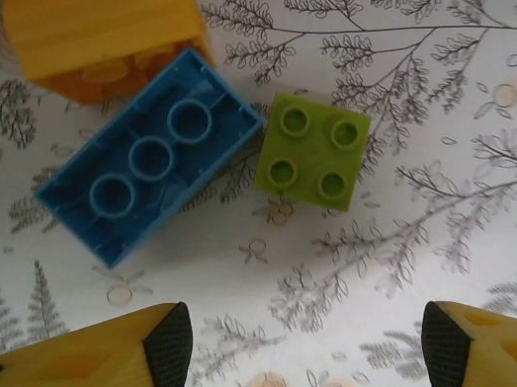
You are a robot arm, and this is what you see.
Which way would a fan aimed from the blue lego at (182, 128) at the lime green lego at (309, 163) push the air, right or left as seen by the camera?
right
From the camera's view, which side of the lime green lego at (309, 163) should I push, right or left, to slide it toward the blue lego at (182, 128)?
right
